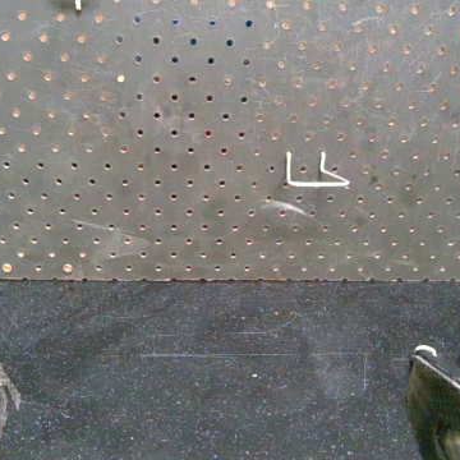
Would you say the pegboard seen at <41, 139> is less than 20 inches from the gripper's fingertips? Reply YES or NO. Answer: YES
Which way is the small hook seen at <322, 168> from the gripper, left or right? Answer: right
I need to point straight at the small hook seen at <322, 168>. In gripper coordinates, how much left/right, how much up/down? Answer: 3.3 inches to the right, then 1.1 inches down
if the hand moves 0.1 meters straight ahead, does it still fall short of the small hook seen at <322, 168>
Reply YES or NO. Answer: YES
